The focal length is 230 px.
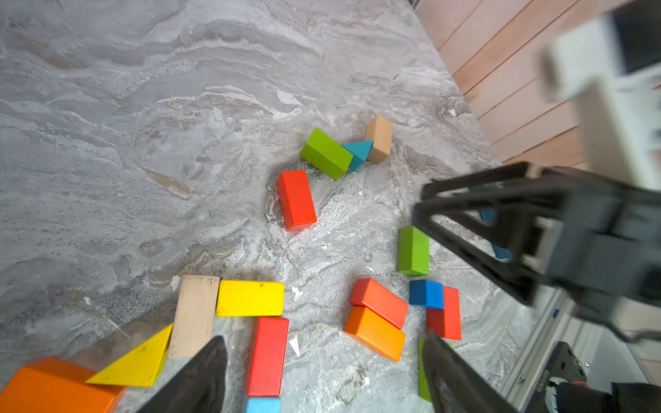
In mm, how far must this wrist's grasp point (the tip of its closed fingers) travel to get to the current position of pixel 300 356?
174

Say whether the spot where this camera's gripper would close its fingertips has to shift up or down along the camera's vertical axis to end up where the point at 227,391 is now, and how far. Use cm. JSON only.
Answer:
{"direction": "down", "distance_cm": 10.2}

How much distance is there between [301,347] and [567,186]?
0.795 feet

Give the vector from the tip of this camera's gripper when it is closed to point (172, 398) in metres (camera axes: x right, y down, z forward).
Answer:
(-0.041, -0.003, -0.032)

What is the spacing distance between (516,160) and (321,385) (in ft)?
2.05

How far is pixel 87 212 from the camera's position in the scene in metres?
0.20

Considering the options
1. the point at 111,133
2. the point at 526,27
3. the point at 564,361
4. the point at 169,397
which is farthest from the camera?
the point at 526,27

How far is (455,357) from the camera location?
75 mm

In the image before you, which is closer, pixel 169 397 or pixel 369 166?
pixel 169 397

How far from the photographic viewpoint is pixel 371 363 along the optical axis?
26.9cm

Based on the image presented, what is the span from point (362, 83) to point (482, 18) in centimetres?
35.4

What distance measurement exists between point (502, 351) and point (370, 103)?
0.42m

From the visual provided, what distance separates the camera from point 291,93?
12.72 inches

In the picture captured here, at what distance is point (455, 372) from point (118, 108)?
1.087ft

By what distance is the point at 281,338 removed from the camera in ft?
0.70

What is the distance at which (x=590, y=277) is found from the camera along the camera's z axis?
0.11 meters

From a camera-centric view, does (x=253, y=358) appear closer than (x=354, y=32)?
Yes

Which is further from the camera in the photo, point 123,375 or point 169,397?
point 123,375

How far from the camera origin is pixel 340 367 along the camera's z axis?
254mm

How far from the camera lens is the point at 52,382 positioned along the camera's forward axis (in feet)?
0.50

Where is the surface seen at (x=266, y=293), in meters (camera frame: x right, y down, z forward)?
(-0.054, 0.072, 0.217)

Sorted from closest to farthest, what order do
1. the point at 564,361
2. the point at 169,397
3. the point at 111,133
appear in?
the point at 169,397 < the point at 111,133 < the point at 564,361

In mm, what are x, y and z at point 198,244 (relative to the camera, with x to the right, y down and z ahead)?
(-126, 31, 231)

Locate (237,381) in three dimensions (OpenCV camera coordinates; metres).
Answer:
(-0.080, 0.147, 0.214)

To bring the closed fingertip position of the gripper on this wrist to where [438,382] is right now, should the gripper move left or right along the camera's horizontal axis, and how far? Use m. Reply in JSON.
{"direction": "right", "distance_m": 0.040}

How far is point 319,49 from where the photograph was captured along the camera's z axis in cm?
36.7

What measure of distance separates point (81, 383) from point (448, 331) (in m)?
0.35
